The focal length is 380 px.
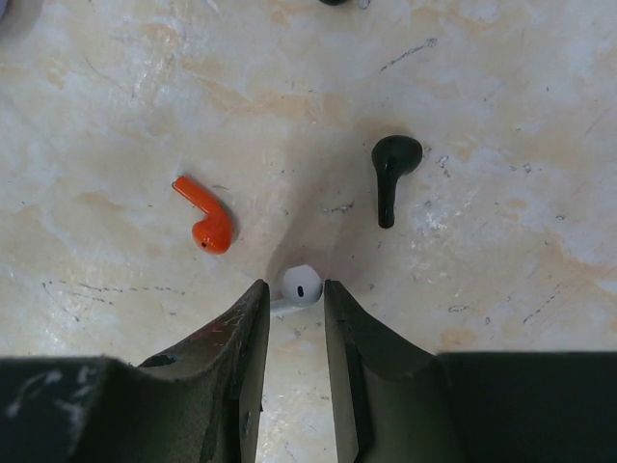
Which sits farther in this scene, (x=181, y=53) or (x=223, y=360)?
(x=181, y=53)

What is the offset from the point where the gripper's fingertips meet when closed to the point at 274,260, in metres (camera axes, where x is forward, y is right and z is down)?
(0.003, -0.010, -0.010)

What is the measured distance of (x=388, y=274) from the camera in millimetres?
148

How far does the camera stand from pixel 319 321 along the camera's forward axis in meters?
0.16

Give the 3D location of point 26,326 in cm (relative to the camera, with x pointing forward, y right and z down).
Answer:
(18.0, -13.6, 4.4)

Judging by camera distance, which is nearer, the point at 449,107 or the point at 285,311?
the point at 449,107

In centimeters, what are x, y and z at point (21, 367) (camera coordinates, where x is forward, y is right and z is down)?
(3.3, -2.5, 1.2)

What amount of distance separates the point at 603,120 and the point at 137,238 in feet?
0.57

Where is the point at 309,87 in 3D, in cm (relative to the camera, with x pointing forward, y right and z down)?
(12.8, 0.1, -5.0)

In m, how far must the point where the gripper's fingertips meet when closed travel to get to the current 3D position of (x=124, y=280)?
0.08

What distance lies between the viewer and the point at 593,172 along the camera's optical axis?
0.13 m

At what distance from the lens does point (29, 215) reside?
0.16 meters

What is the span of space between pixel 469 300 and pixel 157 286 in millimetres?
129

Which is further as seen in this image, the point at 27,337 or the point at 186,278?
the point at 27,337

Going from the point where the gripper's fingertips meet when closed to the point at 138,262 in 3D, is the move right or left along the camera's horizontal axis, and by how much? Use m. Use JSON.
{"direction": "left", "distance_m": 0.069}

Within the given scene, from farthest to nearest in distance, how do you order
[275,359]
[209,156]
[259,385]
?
1. [275,359]
2. [209,156]
3. [259,385]

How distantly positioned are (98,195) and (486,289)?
15.8 centimetres

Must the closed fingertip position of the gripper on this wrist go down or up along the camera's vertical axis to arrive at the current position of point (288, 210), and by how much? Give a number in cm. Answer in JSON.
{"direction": "up", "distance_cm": 2.9}

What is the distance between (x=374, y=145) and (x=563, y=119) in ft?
0.20

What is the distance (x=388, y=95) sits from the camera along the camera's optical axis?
0.414ft

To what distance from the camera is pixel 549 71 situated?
11.8 centimetres

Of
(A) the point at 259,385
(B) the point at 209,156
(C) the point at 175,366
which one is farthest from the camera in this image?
(B) the point at 209,156

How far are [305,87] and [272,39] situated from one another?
0.73 inches

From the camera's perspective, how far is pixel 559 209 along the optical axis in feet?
0.43

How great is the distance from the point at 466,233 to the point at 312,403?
0.10 metres

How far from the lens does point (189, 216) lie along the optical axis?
15.0cm

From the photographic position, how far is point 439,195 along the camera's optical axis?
0.14m
